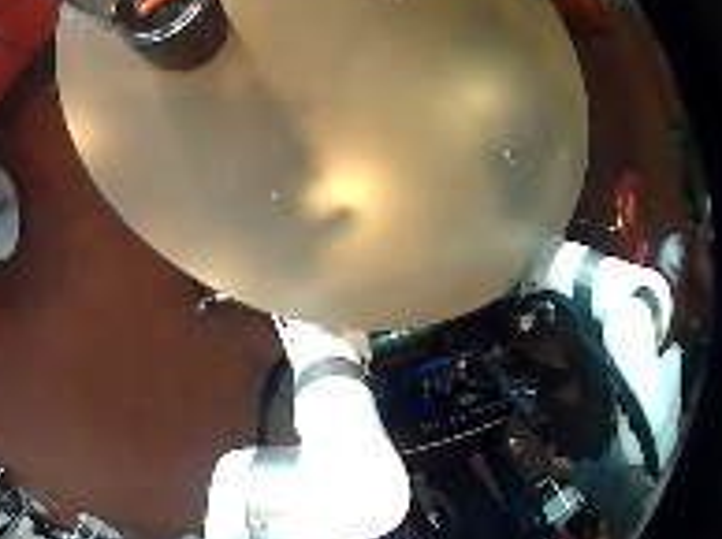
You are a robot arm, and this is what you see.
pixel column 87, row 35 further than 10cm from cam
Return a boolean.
True
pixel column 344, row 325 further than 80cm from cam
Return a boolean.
False
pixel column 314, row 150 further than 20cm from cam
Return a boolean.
True
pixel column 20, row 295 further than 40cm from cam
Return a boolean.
True
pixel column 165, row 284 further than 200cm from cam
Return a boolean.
False
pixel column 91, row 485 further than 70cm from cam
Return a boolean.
True
